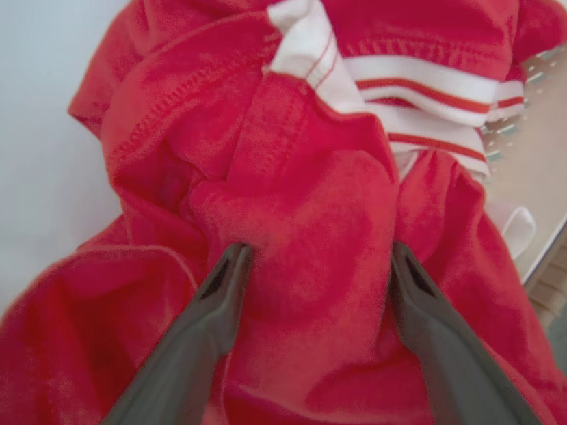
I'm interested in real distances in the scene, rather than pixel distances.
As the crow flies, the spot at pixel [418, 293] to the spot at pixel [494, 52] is 7.7 cm.
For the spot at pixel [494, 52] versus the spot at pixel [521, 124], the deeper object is the spot at pixel [521, 124].
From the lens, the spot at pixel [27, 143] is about 13.9 cm away.
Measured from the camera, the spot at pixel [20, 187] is 14.1 cm away.
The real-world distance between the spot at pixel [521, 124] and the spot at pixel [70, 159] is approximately 18.4 cm.
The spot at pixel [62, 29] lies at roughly 13.2 cm from the camera.
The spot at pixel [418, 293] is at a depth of 7.9 cm.
